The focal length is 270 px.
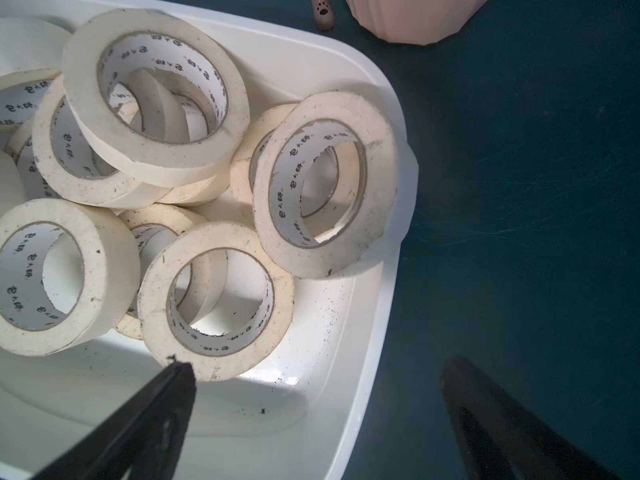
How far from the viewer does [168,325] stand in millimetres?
201

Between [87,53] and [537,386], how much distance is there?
1.470ft

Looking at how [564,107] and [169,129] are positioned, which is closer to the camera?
[169,129]

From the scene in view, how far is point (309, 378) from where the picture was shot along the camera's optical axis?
26.6 centimetres

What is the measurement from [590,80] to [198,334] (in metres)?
0.442

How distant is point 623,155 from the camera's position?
27.1cm

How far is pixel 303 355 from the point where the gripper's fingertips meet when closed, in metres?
0.181

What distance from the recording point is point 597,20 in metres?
0.278

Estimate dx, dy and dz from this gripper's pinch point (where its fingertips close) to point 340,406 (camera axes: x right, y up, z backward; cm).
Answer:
(1.7, -6.4, -10.2)

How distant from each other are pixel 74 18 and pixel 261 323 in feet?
0.988

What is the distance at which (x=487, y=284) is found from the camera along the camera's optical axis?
269mm

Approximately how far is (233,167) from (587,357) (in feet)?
1.209

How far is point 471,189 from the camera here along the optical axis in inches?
10.81

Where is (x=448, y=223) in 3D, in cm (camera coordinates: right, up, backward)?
(12.8, 1.6, -27.4)

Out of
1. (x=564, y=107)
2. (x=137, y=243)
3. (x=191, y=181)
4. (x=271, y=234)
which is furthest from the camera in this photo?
(x=564, y=107)

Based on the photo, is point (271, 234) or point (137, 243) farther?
point (137, 243)

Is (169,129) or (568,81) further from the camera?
(568,81)

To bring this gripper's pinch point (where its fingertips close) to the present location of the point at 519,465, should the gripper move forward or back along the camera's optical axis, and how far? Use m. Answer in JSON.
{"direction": "back", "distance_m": 0.029}

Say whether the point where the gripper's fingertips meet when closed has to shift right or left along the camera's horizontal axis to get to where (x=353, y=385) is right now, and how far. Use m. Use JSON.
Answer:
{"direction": "right", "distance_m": 0.026}

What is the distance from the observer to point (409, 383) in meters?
0.266

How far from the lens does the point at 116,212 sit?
0.782 ft

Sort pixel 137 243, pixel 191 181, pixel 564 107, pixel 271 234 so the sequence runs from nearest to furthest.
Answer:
1. pixel 271 234
2. pixel 191 181
3. pixel 137 243
4. pixel 564 107

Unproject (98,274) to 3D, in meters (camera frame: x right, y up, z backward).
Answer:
(-0.174, -0.025, -0.206)

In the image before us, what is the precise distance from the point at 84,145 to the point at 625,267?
0.515 m

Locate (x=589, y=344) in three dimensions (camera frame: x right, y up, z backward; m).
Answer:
(0.252, -0.091, -0.263)

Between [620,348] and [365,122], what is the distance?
1.028 feet

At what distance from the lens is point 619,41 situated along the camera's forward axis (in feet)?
0.906
